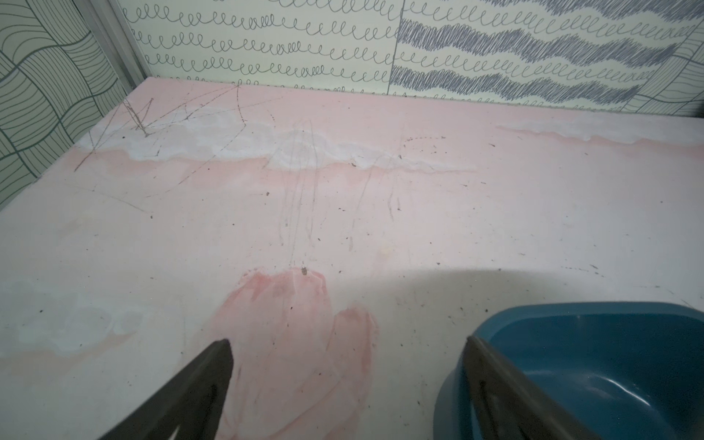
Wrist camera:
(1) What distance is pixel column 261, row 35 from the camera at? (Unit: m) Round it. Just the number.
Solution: 0.33
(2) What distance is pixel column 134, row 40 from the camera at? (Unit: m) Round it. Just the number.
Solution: 0.33
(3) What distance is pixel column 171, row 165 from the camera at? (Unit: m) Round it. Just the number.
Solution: 0.26
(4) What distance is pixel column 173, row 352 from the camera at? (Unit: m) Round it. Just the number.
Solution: 0.15
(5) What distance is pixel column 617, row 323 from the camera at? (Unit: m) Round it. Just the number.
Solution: 0.12
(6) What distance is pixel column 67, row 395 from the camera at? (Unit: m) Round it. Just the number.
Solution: 0.14
